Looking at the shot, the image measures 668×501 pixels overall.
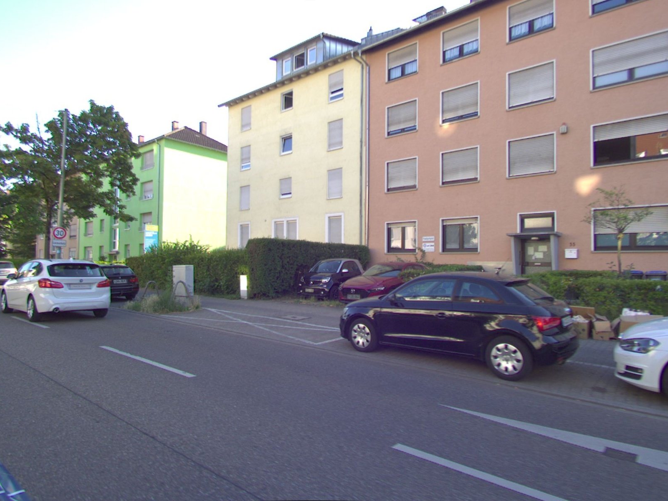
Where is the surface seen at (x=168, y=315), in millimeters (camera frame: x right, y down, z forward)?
(-4783, 1825, 11809)

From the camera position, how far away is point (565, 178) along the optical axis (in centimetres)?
1609

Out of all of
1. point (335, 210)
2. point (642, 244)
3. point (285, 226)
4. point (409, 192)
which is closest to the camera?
point (642, 244)

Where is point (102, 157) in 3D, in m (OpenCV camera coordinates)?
(-12.35, -4.81, 21.58)

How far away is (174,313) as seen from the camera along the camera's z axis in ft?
40.1

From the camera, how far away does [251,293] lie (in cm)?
1570

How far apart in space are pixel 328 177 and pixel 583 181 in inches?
483

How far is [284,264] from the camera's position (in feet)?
53.4

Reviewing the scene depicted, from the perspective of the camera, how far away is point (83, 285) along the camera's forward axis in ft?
31.6

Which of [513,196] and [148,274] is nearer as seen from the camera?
[513,196]

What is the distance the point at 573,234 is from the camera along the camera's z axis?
15.9 m

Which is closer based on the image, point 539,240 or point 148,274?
point 539,240

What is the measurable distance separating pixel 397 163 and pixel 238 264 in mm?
9544

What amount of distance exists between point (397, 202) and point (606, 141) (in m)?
9.18

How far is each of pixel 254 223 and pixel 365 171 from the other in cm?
910

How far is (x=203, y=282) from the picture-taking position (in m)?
18.0

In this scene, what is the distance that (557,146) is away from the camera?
16.3 metres

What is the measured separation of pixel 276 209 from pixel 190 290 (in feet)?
43.8

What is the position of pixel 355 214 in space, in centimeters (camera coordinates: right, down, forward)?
(109, -183, 2219)

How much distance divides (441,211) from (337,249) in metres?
4.99

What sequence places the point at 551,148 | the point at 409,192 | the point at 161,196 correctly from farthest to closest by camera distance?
the point at 161,196 → the point at 409,192 → the point at 551,148

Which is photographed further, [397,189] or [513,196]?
[397,189]

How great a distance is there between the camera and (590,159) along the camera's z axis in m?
15.6
